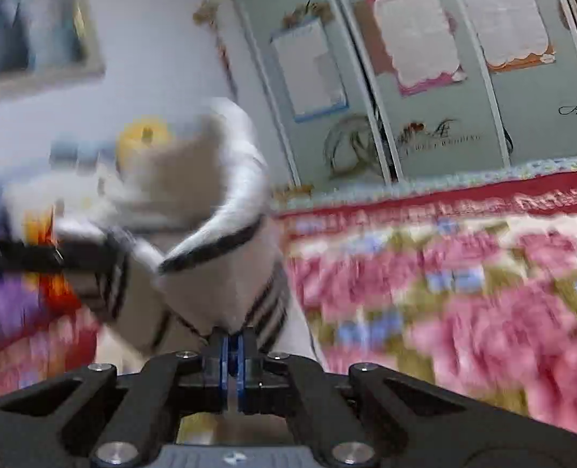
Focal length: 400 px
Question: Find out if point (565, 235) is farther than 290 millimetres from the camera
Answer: Yes.

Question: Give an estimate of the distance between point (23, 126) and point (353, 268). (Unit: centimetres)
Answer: ~153.3 centimetres.

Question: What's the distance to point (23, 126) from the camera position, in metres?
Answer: ~1.445 metres.

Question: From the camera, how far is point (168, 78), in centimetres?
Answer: ~211.0 centimetres.

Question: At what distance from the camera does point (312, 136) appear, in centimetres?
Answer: ~270.3 centimetres.

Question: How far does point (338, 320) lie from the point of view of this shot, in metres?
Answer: ~0.636 metres.

